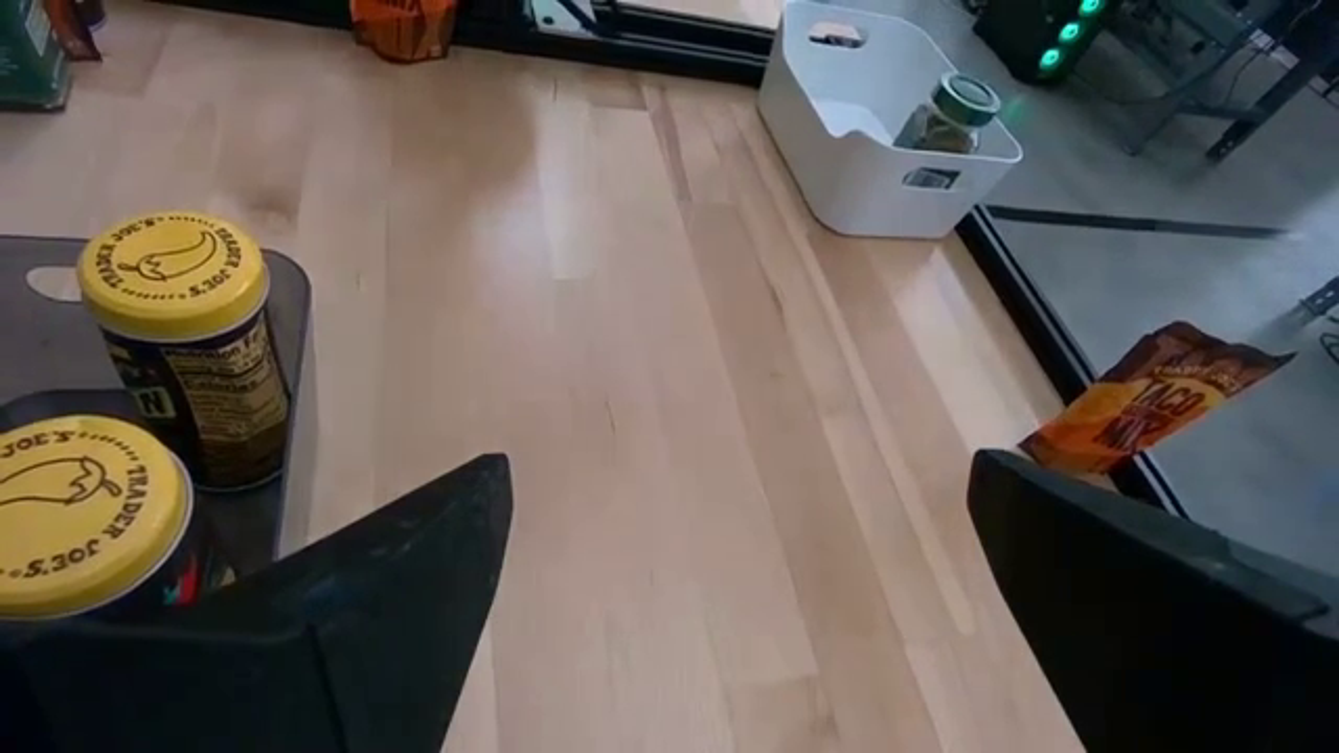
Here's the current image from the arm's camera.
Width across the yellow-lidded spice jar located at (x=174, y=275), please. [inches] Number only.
2.0
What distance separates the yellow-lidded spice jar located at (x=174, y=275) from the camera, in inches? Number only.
8.1
